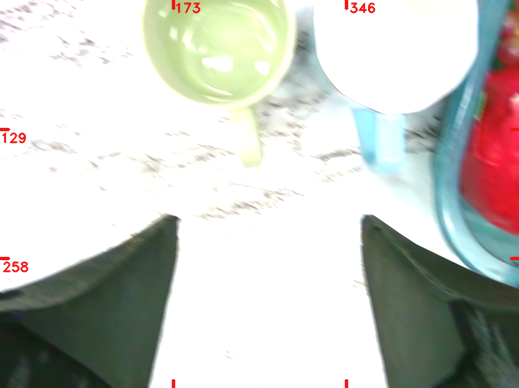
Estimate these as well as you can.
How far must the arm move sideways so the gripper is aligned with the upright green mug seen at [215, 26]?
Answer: left by 4.4 centimetres
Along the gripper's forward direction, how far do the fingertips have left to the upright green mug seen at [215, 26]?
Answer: ~18.8 centimetres
